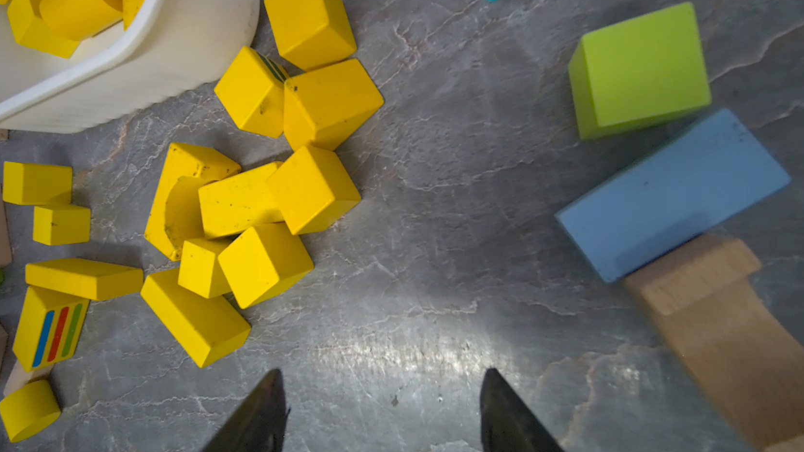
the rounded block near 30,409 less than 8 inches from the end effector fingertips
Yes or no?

No

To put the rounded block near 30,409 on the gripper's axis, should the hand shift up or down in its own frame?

down

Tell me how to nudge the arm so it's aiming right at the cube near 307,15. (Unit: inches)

left by 1 and up by 4

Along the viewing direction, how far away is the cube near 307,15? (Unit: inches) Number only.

6

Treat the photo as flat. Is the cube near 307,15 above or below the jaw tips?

Above

